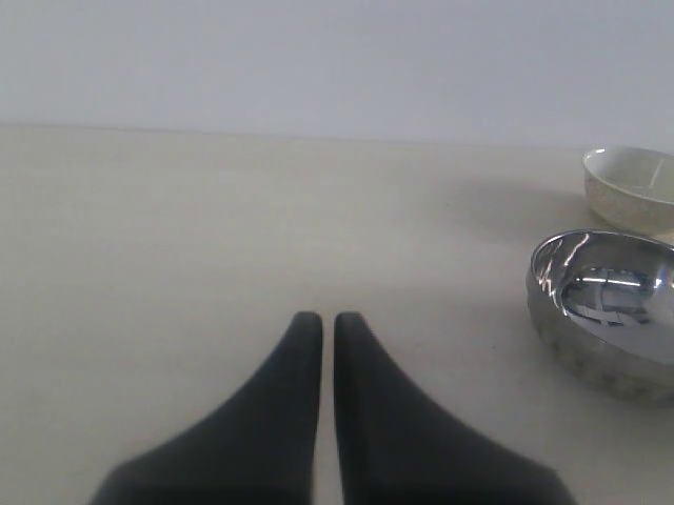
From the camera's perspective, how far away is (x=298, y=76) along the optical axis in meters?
0.649

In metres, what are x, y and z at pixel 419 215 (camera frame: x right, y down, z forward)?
(0.086, -0.014, 0.528)

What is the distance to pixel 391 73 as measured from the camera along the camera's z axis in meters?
0.642

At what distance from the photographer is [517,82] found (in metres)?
0.645

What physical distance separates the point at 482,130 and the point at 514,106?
4.8 centimetres

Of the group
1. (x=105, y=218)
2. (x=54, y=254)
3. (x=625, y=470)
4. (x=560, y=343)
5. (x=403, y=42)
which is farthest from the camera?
(x=403, y=42)

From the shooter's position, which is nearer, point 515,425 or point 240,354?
point 515,425

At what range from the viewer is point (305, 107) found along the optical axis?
67.4 cm

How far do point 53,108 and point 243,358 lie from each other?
51.0 cm

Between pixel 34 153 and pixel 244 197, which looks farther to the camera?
pixel 34 153

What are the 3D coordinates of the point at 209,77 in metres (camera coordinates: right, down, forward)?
(-0.158, -0.190, 0.652)

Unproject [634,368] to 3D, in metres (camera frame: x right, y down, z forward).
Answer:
(0.175, 0.082, 0.306)

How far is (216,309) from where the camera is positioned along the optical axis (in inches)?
15.58

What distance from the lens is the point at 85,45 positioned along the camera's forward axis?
0.633m

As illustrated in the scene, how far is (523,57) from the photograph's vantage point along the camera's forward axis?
0.625m

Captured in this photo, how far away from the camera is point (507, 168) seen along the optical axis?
63.6 cm

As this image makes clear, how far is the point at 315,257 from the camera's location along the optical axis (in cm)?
45.7

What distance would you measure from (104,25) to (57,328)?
0.399 meters

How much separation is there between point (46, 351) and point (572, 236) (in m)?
0.390

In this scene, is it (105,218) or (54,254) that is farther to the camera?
(105,218)

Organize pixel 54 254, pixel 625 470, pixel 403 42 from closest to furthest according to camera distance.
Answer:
pixel 625 470, pixel 54 254, pixel 403 42

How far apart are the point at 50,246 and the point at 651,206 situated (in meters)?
0.531

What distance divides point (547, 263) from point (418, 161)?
0.909 ft
